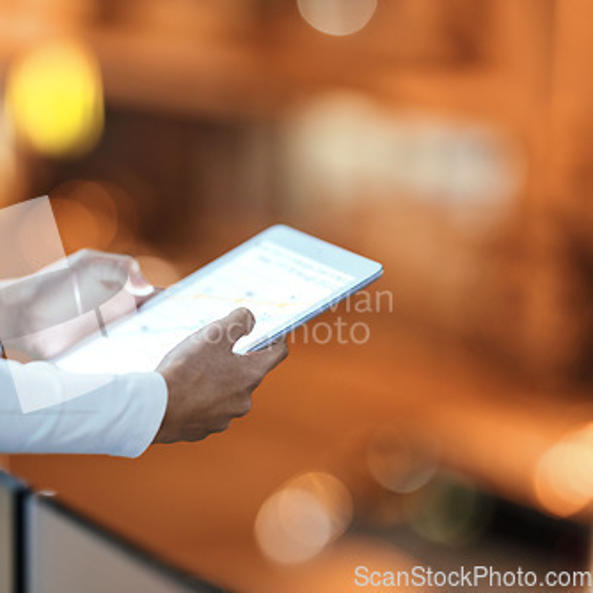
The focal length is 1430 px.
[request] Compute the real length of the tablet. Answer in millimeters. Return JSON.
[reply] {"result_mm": 253}
